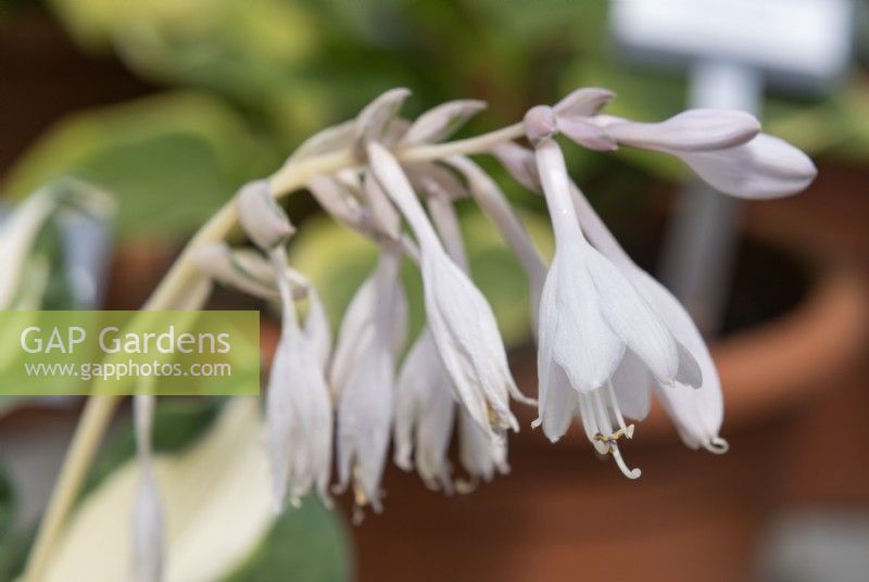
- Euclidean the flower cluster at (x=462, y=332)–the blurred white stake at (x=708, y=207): 11.0 inches
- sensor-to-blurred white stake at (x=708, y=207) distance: 19.0 inches
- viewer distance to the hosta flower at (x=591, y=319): 8.1 inches
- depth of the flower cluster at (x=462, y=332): 8.5 inches
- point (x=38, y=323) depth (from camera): 12.3 inches
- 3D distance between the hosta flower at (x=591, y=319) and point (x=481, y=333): 0.7 inches
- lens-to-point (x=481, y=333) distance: 8.5 inches
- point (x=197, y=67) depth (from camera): 21.7 inches
